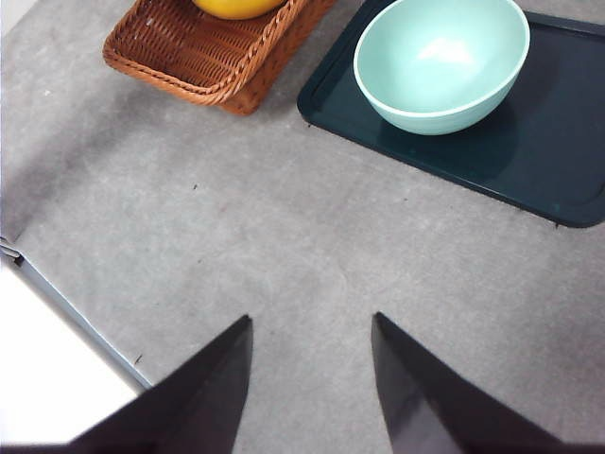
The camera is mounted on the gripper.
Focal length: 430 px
Input: To set a sponge in the opposite half of the image from the part of the bowl at (438, 63), should the robot put it in the right or left half?
Output: left
Input: Is the dark tray at (534, 155) less or more of a hazard to an arm working on the left side of the view than to one on the right?
Output: less
